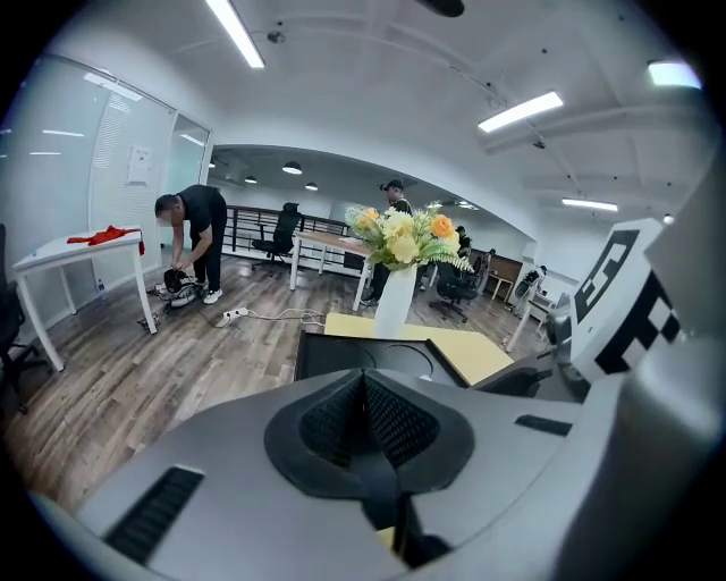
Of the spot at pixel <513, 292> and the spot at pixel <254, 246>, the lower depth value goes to the spot at pixel <254, 246>.
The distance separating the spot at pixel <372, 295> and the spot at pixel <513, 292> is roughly 523 cm.
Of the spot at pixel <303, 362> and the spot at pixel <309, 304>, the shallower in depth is the spot at pixel <303, 362>.
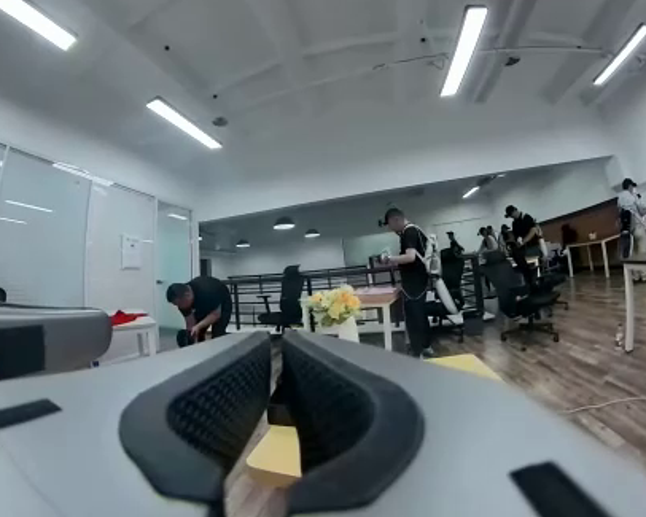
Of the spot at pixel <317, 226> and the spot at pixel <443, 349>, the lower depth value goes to the spot at pixel <443, 349>.
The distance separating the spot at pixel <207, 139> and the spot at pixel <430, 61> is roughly 285 cm.
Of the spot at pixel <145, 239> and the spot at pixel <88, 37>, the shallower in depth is the spot at pixel <88, 37>.
